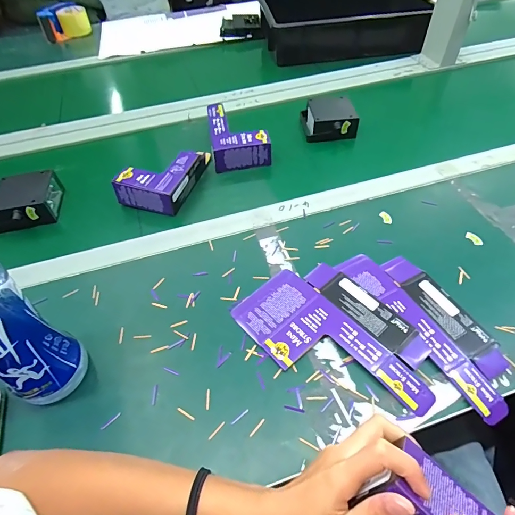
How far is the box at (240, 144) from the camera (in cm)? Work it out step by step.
Endpoints: (219, 103), (219, 173)
Physical size ≈ 12.5 cm
Size in pixels = 173 − 103 = 70 px
Focal length ≈ 350 px
Depth = focal length × physical size ÷ size in pixels = 350 × 12.5 ÷ 70 = 62.5 cm
